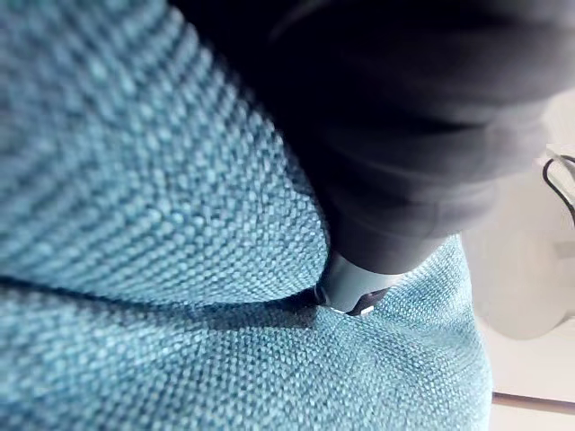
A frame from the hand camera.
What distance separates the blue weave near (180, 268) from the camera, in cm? 6.6 cm
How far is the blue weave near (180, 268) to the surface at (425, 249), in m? 0.067 m
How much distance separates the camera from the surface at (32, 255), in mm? 56 mm
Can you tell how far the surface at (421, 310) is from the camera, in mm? 103 mm
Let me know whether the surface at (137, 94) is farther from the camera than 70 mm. no
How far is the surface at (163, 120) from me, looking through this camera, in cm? 5.1 cm
